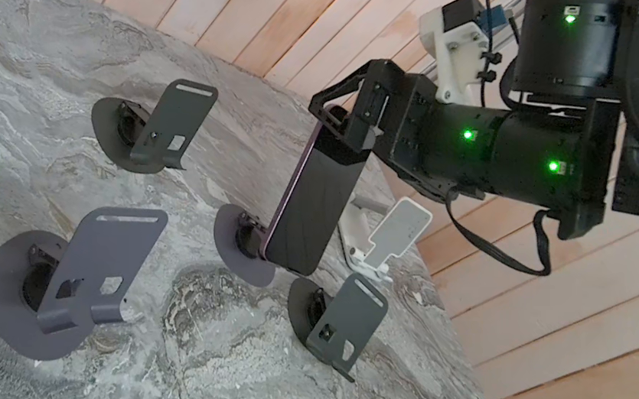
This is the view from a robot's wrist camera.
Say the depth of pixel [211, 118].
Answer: 59.5 cm
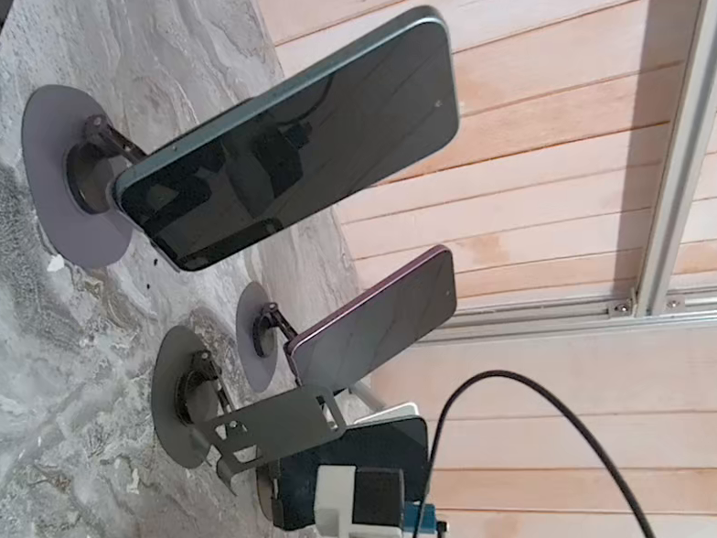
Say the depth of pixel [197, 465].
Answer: 38.1 cm
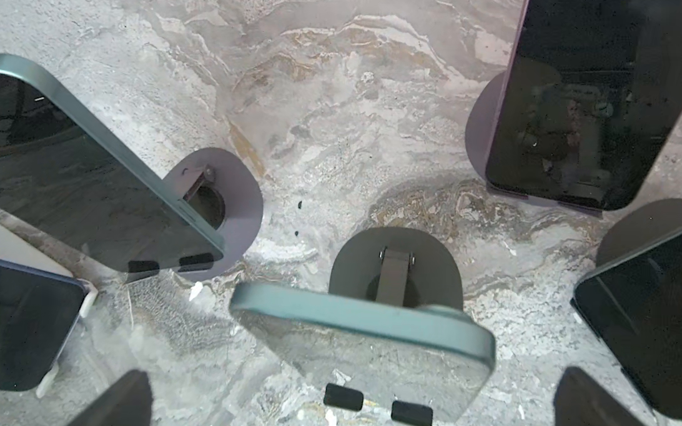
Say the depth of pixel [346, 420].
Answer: 26.5 cm
